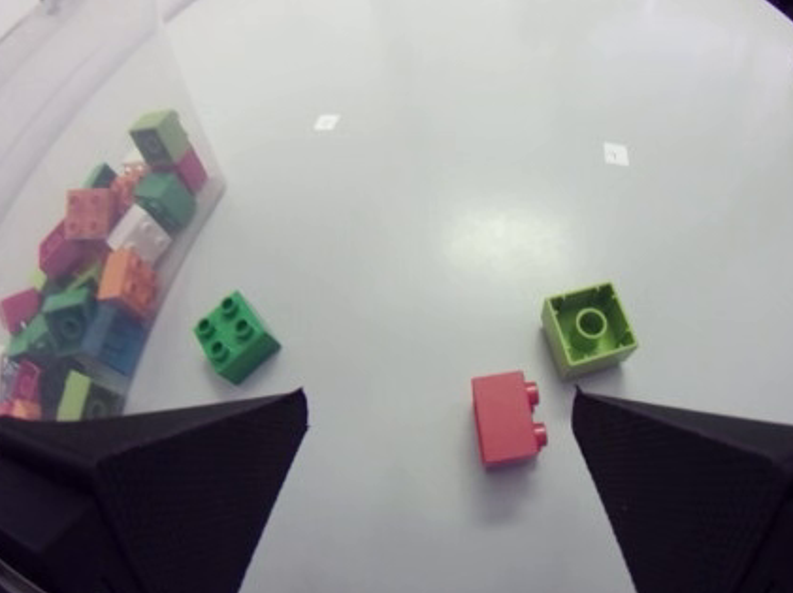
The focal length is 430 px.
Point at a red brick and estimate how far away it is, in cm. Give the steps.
Position in the image: (509, 416)
Opposite edges: (474, 424), (534, 415)
Size in pixels = √((534 − 474)² + (424 − 415)²) = 61 px
Actual size ≈ 2.1 cm
Distance from the camera = focal length × actual size / size in pixels = 430 × 2.1 / 61 = 14.8 cm
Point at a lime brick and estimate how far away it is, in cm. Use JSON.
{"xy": [586, 324], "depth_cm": 17.7}
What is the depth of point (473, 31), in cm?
32.6
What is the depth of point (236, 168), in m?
0.27
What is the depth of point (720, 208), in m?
0.21
